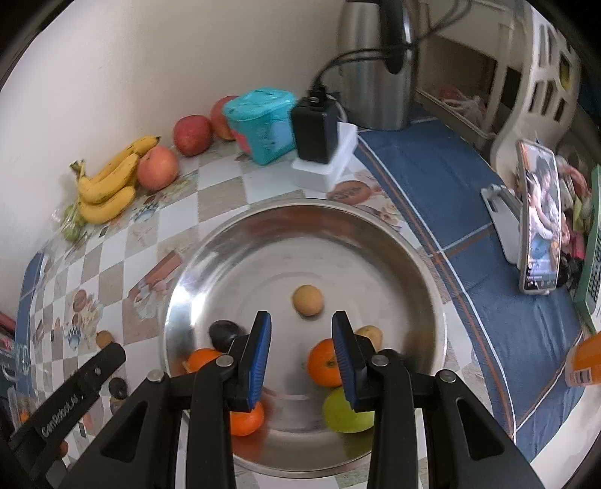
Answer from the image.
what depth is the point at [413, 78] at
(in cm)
approximately 23.5 cm

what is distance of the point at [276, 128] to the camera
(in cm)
approximately 25.6 cm

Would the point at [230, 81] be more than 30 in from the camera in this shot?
no

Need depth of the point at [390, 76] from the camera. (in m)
approximately 0.237 m

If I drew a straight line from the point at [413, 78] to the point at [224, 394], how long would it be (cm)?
approximately 41.0 cm

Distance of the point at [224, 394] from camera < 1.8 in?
no

